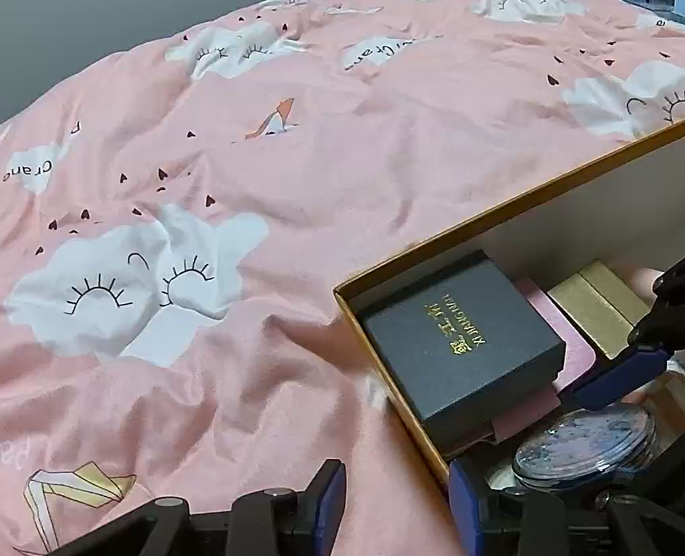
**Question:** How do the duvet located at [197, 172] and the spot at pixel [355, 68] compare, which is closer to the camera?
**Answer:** duvet located at [197, 172]

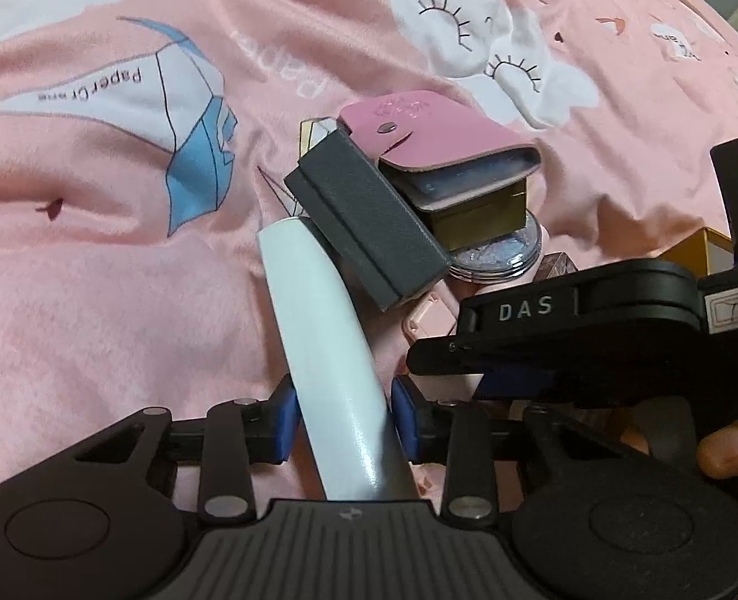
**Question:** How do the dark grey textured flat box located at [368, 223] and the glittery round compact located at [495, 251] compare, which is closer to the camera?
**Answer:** dark grey textured flat box

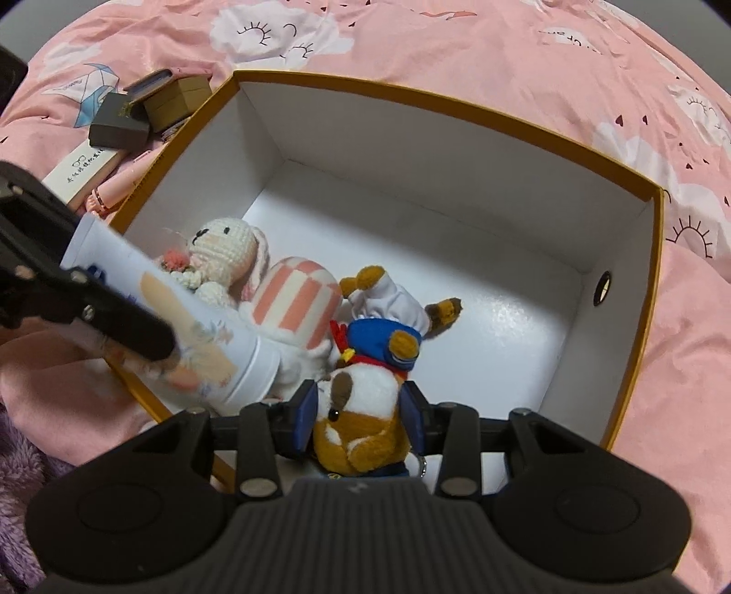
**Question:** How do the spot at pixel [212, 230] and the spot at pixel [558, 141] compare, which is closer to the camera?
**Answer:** spot at pixel [558, 141]

